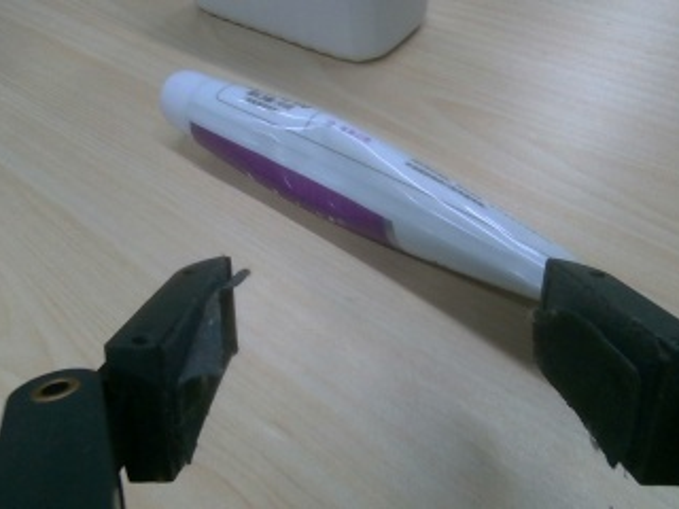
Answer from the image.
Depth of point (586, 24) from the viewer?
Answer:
around 10.0 inches
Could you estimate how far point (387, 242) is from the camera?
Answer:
around 6.5 inches
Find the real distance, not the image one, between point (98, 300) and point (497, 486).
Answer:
around 5.9 inches
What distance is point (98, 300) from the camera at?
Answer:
around 6.8 inches
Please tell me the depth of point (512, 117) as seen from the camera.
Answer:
around 8.4 inches
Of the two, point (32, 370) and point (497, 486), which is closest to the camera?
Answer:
point (497, 486)
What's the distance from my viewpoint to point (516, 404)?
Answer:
around 5.5 inches
